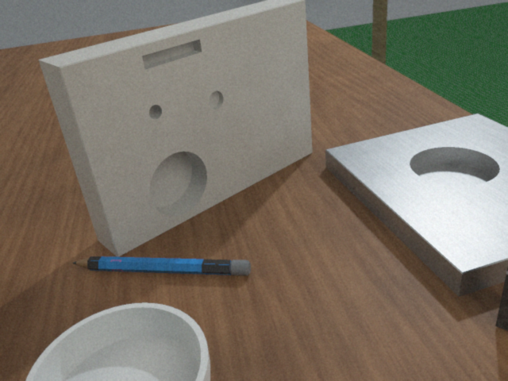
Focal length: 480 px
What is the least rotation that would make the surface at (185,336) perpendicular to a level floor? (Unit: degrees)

8°

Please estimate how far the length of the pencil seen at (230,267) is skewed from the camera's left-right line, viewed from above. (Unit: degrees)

10°

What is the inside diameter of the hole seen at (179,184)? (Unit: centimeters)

4 cm

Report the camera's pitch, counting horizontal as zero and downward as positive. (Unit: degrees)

30°

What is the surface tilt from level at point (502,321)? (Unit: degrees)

90°

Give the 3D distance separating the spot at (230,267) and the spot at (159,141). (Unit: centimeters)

7 cm

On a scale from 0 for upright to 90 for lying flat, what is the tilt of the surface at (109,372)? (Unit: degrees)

90°

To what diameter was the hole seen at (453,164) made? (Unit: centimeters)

5 cm

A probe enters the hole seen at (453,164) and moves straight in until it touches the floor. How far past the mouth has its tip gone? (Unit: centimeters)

1 cm

